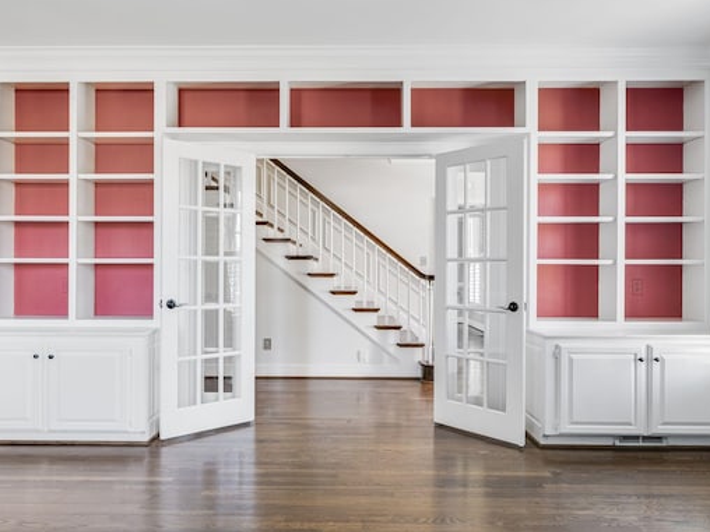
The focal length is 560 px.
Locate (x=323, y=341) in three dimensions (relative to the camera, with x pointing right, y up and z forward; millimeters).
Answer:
(-377, -903, 6654)

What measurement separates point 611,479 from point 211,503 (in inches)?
93.1

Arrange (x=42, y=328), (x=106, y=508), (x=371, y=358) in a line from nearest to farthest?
(x=106, y=508) < (x=42, y=328) < (x=371, y=358)

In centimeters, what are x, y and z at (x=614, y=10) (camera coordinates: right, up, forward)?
(166, 163, 363)

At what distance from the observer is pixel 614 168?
430 cm

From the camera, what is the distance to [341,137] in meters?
4.37

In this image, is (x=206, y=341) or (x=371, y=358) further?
(x=371, y=358)

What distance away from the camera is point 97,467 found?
3505 millimetres

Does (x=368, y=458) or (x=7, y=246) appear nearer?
(x=368, y=458)

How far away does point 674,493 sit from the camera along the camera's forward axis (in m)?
3.19

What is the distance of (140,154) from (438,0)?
2.59 meters

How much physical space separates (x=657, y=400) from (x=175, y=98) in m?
4.23

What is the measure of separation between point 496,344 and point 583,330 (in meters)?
0.67

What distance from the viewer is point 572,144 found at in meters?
4.56

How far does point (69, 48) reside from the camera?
4.21 metres

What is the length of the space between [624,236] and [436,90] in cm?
185

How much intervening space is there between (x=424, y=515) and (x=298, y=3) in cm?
308

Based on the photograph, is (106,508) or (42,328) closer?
(106,508)

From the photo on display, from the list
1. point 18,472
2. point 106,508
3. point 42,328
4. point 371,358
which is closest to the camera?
point 106,508

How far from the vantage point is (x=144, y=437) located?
396 centimetres

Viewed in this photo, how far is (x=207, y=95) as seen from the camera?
455cm

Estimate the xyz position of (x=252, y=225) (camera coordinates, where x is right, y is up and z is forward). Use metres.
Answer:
(-0.83, 0.33, 4.49)

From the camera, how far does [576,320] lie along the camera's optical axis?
4.34 m
